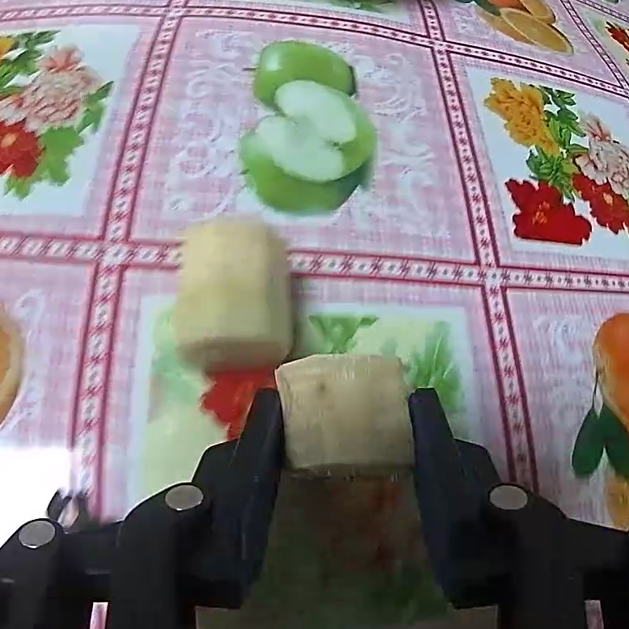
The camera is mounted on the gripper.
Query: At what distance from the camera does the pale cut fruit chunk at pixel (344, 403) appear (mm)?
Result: 106 mm, roughly.
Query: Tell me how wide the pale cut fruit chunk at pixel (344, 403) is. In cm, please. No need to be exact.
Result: Around 3 cm across.
